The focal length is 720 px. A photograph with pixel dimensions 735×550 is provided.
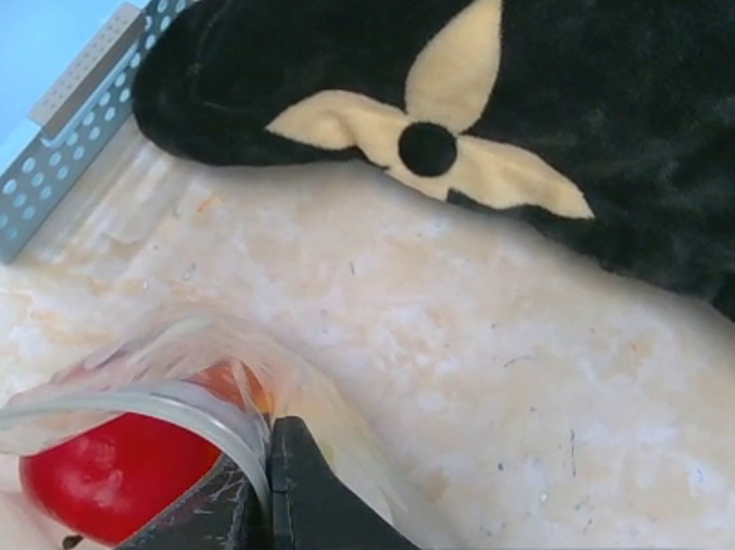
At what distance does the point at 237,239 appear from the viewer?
1.330ft

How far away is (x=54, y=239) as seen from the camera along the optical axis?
395 millimetres

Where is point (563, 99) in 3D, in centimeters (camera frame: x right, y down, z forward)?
(8.2, -7.3, 31.8)

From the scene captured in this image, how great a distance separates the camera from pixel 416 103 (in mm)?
350

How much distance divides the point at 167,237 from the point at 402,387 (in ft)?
0.511

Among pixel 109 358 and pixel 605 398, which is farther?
pixel 605 398

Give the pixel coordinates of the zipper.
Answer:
(74, 411)

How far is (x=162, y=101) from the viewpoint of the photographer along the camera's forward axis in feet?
1.234

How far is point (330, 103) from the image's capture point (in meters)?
0.360

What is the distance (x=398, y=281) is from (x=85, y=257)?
17.6 centimetres

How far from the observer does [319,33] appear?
1.082 feet

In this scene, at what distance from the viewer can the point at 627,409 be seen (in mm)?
390

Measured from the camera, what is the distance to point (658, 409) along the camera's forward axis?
39.2 centimetres

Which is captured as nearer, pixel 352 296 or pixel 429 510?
pixel 429 510

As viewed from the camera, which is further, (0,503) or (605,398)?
(605,398)

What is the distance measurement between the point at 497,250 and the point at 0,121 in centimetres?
30.2

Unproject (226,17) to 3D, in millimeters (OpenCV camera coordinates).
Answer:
(-68, -124, 350)

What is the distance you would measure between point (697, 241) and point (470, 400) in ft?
0.432
